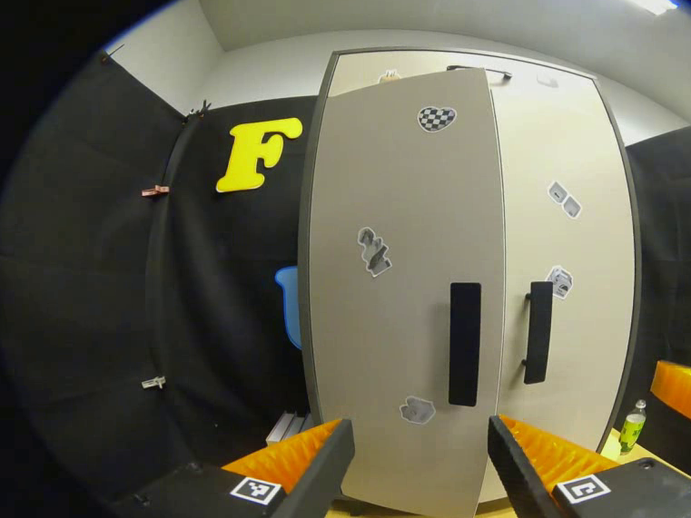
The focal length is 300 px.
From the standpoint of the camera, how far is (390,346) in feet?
1.13

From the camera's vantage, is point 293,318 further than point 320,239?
Yes

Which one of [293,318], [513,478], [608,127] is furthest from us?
[293,318]

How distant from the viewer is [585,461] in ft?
0.18

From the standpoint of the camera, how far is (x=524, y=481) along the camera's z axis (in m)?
0.06

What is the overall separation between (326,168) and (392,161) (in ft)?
0.37

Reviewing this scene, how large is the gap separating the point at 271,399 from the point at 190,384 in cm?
32.1

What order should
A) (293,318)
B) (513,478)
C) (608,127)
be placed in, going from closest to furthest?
(513,478) → (608,127) → (293,318)

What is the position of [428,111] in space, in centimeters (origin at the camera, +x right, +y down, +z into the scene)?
(9.6, -23.0, 33.5)

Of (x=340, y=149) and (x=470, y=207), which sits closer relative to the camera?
(x=470, y=207)

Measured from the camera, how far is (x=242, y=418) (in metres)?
0.90

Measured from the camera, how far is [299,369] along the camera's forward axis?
0.94 metres

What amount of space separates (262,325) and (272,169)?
0.62m

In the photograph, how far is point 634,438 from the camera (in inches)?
11.79

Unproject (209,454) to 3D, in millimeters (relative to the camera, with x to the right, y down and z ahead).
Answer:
(-614, 813, 804)

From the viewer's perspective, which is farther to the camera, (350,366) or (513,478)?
(350,366)

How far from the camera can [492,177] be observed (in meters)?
0.28

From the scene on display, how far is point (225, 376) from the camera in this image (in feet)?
2.99

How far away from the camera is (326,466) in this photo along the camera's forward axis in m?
0.10

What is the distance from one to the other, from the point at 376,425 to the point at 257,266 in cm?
74.6

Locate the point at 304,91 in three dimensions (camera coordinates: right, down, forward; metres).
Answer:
(-0.226, -0.804, 1.040)

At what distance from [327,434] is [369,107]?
0.46 meters

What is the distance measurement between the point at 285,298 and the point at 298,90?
0.97 metres
